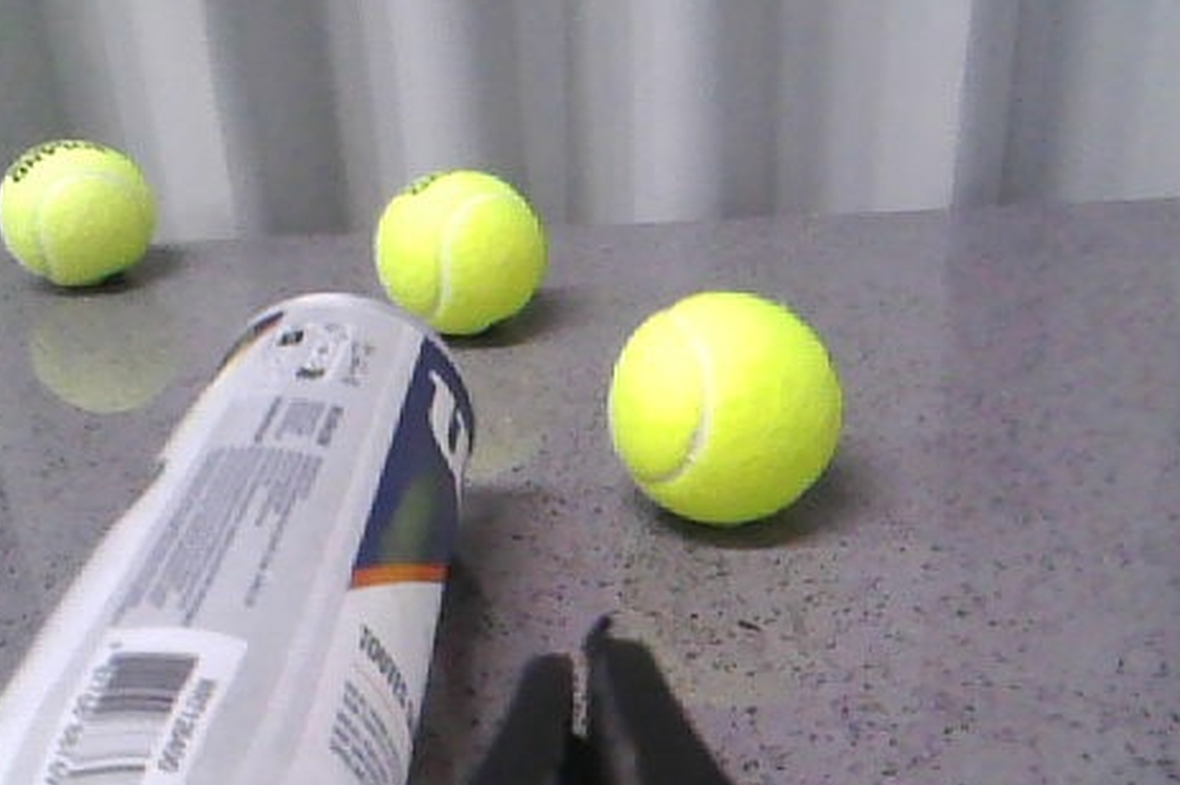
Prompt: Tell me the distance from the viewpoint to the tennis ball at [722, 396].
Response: approximately 33.3 cm

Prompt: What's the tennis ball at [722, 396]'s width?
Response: approximately 6.3 cm

